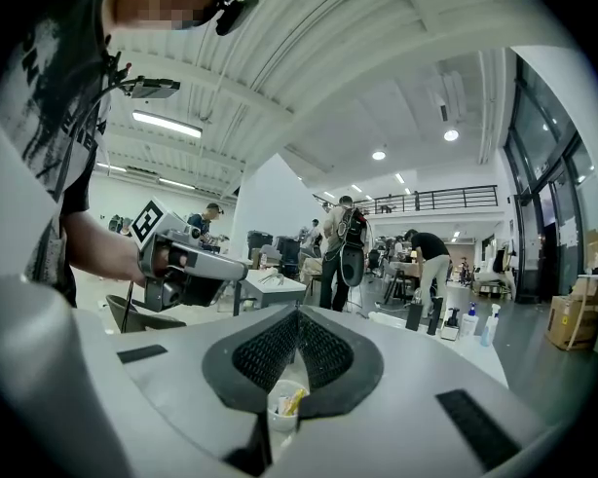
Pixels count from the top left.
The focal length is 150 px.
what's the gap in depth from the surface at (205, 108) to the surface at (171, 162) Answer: Roughly 1.57 meters
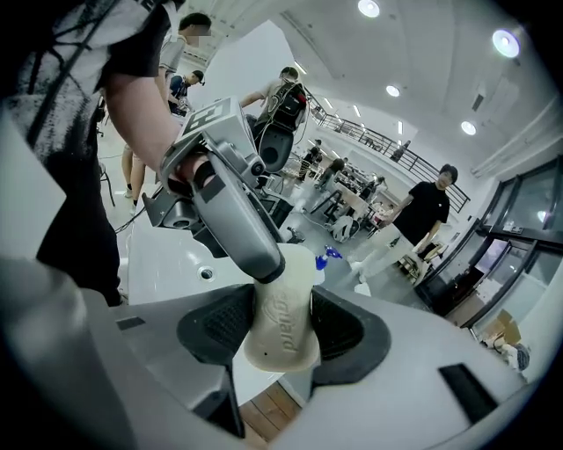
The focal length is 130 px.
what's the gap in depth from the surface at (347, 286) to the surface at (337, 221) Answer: Roughly 0.73 meters
